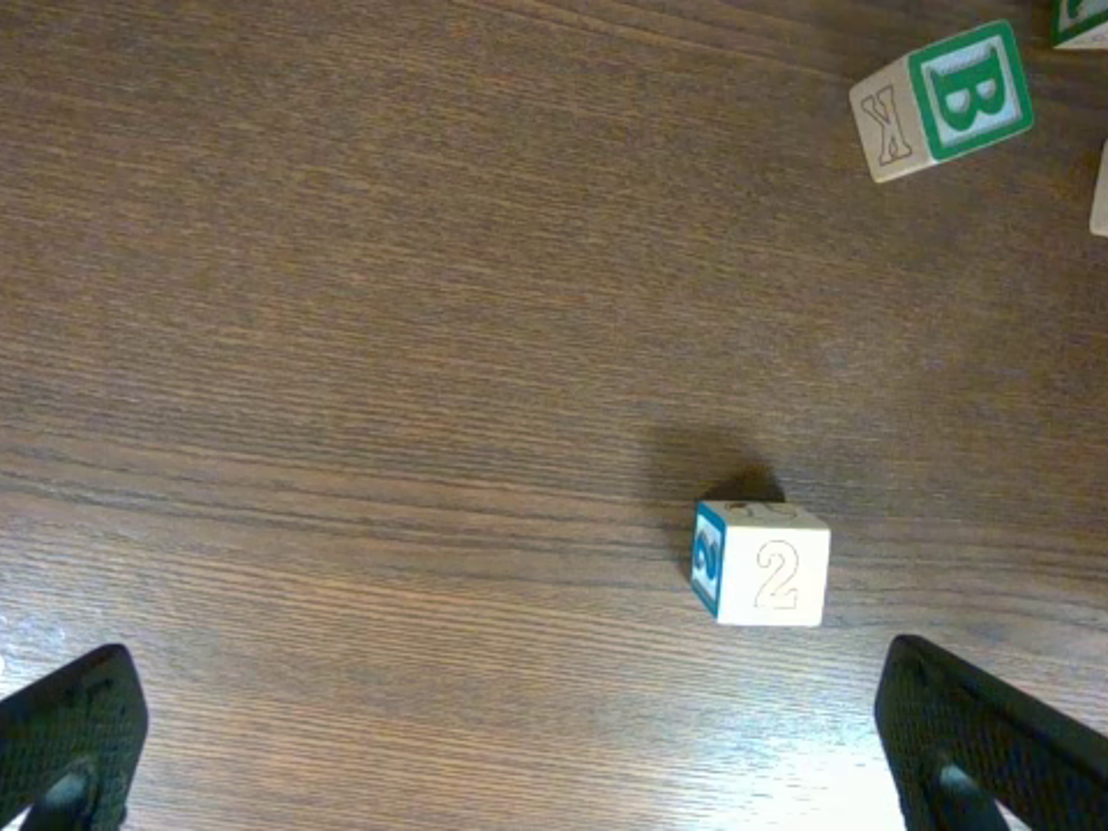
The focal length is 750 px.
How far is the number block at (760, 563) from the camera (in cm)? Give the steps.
Actual size ~ 3.8 cm
Endpoints: (694, 560), (828, 568)
Size in the image = sqrt((828 - 694)**2 + (568 - 560)**2) = 134 px
Depth = focal length * actual size / size in the image = 750 * 3.8 / 134 = 21.3 cm
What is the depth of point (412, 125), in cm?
22.2
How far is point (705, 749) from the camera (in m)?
0.250
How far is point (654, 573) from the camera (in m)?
0.242
